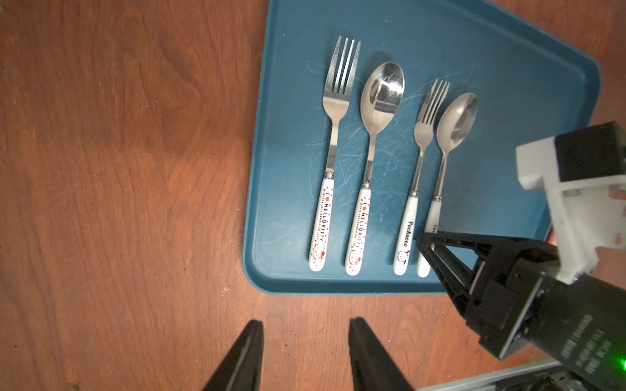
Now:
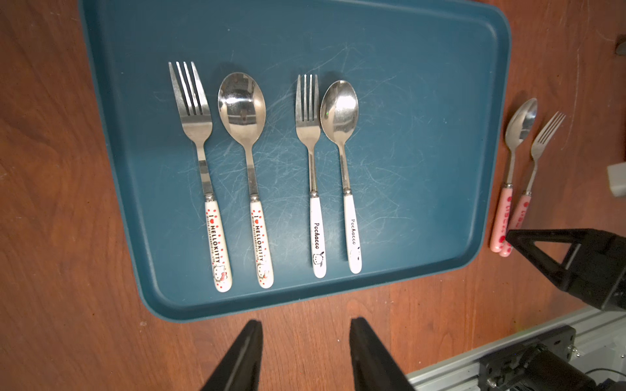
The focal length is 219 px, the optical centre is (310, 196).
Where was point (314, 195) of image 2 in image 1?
[414, 195]
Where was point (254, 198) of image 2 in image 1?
[366, 186]
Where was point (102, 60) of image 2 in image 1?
[274, 17]
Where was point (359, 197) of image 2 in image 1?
[445, 206]
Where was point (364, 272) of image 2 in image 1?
[430, 278]
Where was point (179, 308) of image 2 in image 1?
[267, 279]
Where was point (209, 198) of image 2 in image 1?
[329, 176]
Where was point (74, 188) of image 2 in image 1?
[207, 136]
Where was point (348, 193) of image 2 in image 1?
[438, 199]
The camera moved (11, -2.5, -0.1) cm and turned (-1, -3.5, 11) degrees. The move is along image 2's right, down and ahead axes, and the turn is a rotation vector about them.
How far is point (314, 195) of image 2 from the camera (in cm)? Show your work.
Match in image 1: (414, 195)
Lens distortion: small
With the camera's turn undone = (414, 195) rotated by (1, 3.5, -11) degrees = (428, 169)
Disparity in x = 428 - 314 = 114 px
Pixels from centre = 428 - 310 = 118 px
Depth = (focal length * move right - pixels from centre * move ahead) / disparity = (219 * 11 - 118 * (-0.1)) / 114 = (2409 - (-11.8)) / 114 = 2420.8 / 114 = 21.2 cm
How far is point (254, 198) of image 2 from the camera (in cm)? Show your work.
Match in image 1: (366, 186)
Lens distortion: small
With the camera's turn undone = (366, 186) rotated by (1, 3.5, -11) degrees = (377, 170)
Disparity in x = 377 - 254 = 123 px
Pixels from centre = 377 - 310 = 67 px
Depth = (focal length * move right - pixels from centre * move ahead) / disparity = (219 * 11 - 67 * (-0.1)) / 123 = (2409 - (-6.7)) / 123 = 2415.7 / 123 = 19.6 cm
